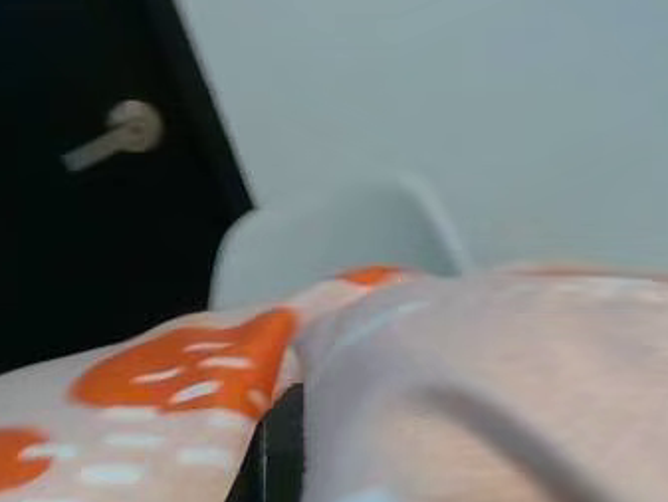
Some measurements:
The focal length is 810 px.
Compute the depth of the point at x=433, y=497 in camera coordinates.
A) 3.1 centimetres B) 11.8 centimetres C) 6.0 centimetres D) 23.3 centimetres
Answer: C
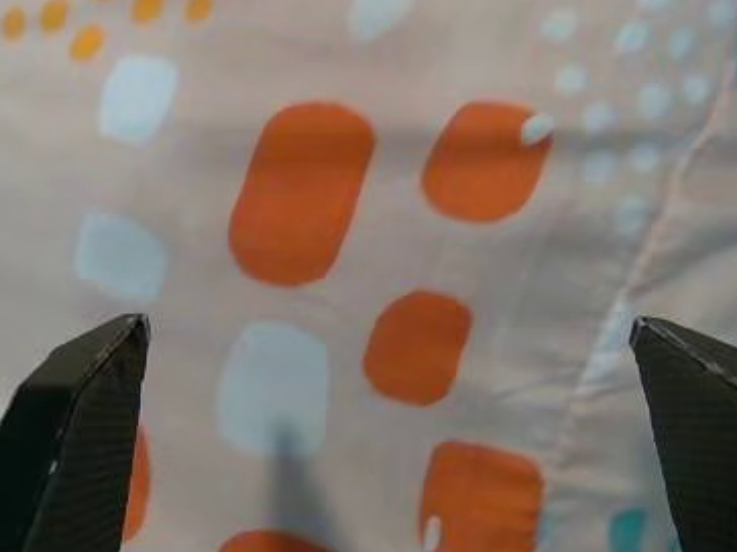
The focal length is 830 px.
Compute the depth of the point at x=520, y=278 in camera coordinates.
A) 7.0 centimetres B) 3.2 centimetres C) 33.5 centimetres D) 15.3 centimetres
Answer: D
